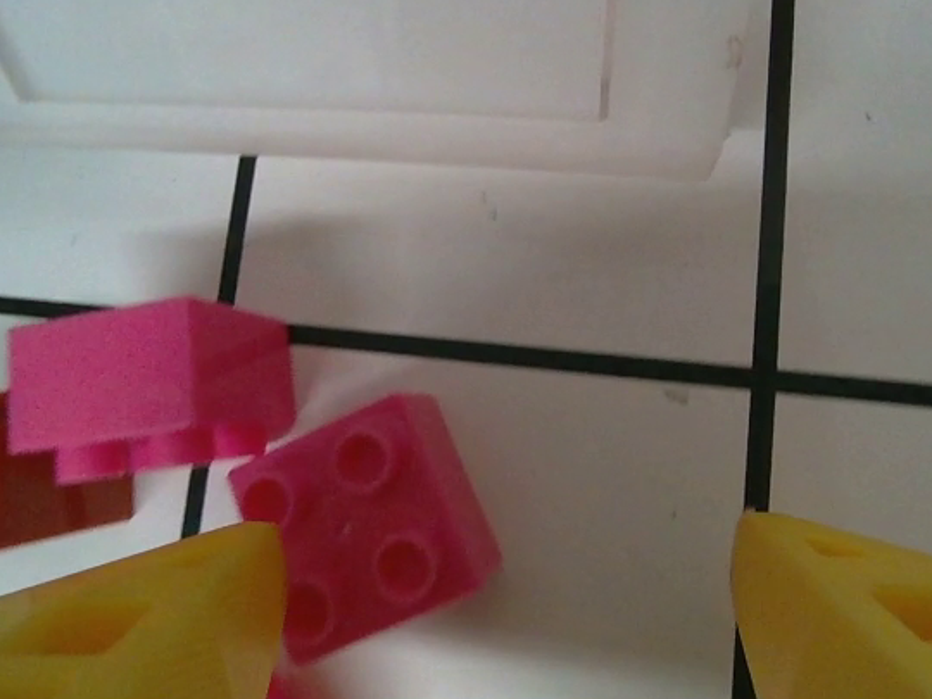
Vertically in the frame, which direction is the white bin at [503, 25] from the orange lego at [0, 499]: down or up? up
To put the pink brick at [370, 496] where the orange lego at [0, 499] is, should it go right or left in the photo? left
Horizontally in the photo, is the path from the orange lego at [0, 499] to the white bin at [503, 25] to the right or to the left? right
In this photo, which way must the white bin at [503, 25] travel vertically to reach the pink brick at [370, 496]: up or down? down
